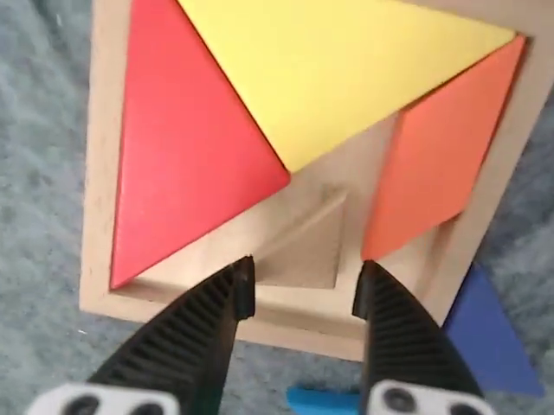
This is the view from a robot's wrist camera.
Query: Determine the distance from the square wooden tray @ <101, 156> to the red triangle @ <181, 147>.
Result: 0.024m
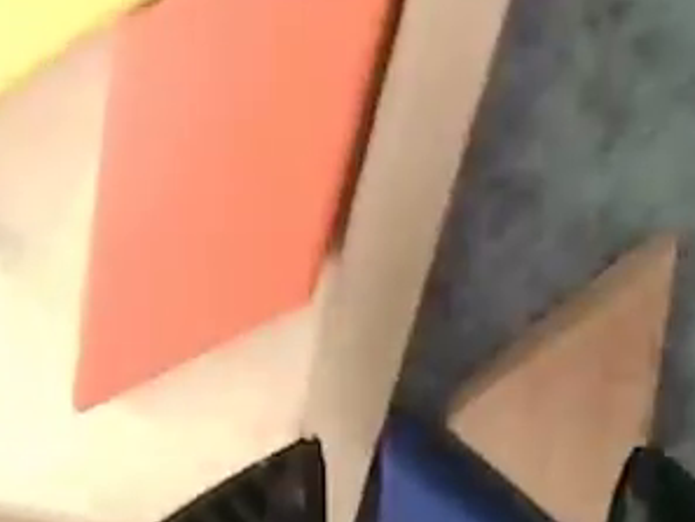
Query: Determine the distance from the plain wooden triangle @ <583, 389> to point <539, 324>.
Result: 0.009m
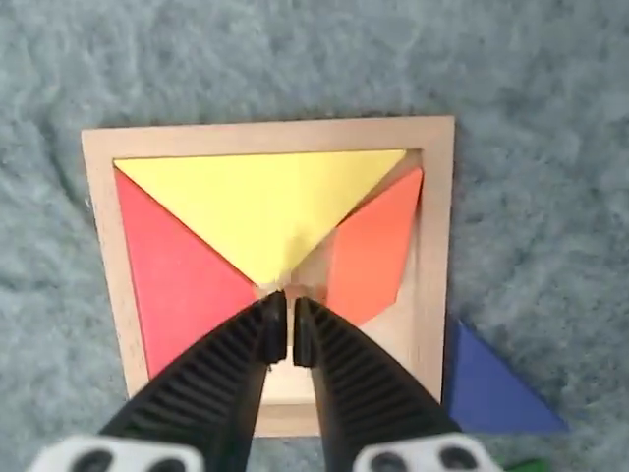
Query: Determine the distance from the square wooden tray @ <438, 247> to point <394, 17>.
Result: 0.077m
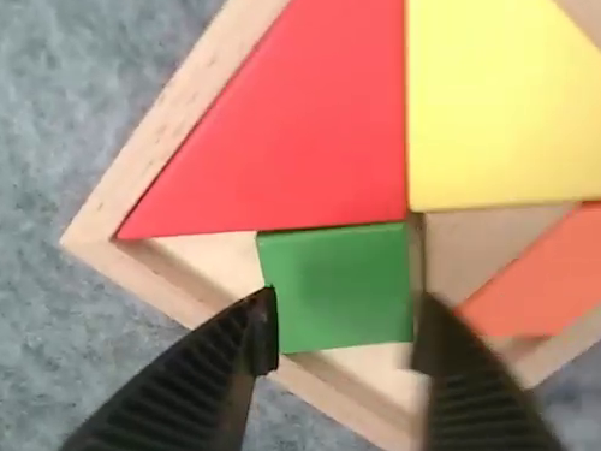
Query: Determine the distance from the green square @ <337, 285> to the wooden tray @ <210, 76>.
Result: 0.058m
